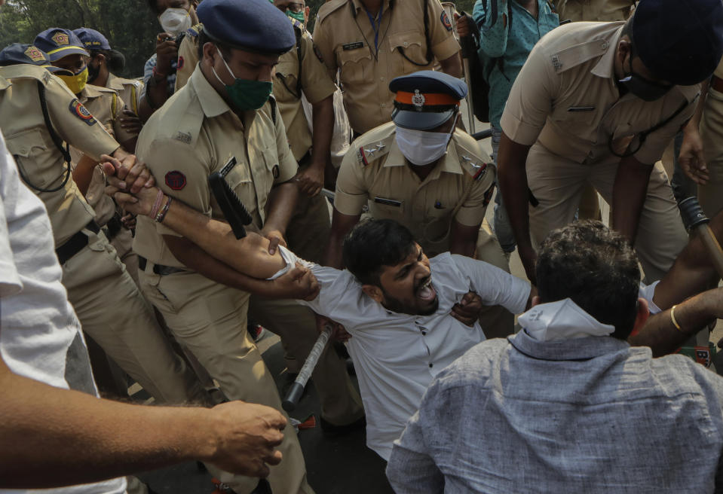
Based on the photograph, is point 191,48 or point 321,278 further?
point 191,48

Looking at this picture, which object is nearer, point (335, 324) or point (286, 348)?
point (335, 324)

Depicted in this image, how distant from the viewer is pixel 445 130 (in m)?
2.71

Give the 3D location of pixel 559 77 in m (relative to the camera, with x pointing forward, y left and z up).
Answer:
(2.62, -0.85, 0.73)

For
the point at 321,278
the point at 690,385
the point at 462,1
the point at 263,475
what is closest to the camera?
the point at 690,385

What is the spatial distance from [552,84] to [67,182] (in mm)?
2193

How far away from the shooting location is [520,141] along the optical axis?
276cm

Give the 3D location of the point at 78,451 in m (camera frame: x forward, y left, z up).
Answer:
(0.96, 0.45, -0.32)

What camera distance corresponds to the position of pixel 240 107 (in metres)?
2.54

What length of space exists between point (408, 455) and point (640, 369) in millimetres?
550

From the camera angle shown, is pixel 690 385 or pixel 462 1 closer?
pixel 690 385

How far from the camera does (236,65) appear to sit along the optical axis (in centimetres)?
240

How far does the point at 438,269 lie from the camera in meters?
2.56

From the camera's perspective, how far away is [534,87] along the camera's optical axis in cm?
264

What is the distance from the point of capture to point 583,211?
3.87 m

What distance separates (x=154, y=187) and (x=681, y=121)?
7.42 ft

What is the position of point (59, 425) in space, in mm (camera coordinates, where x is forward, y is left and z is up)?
(941, 466, -276)

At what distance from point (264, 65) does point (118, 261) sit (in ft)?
3.80

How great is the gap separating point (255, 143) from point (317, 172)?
0.89m

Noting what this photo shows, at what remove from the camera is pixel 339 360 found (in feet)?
9.98

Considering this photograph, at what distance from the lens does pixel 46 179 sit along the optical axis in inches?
104

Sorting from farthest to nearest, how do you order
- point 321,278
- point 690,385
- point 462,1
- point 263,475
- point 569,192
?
point 462,1
point 569,192
point 321,278
point 263,475
point 690,385

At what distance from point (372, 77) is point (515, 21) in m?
0.99
